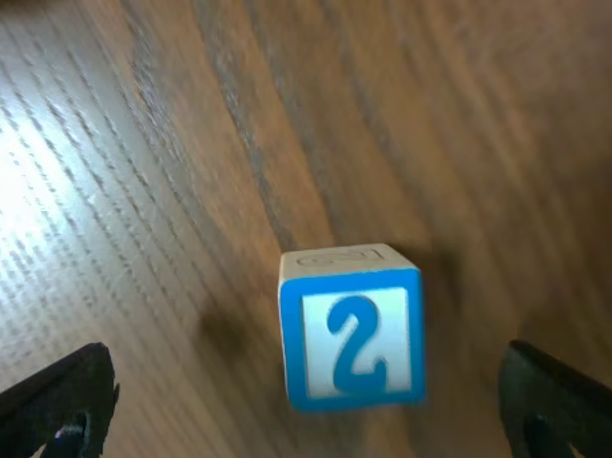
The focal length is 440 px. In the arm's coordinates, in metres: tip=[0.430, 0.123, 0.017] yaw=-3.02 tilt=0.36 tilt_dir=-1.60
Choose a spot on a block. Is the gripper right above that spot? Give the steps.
Block: pixel (349, 286)
Going straight down, the gripper lands at: (298, 376)
Offset right in the picture ≈ 0.011 m
Offset up in the picture ≈ 0.021 m
Picture right, in the arm's axes = (cos(yaw), sin(yaw)) = (cos(-3.02), sin(-3.02)) = (-0.993, -0.121)
Picture up, in the arm's axes = (-sin(yaw), cos(yaw)) = (0.121, -0.993)
Move = offset right × picture right + offset up × picture up = 0.011 × (-0.993, -0.121) + 0.021 × (0.121, -0.993) = (-0.008, -0.022) m
New position = tip + move = (0.430, 0.123) + (-0.008, -0.022) = (0.422, 0.101) m
Distance to move = √((-0.008)² + (-0.022)²) = 0.023 m
Lined up (within 0.02 m)? 0.023 ≥ 0.02, so no
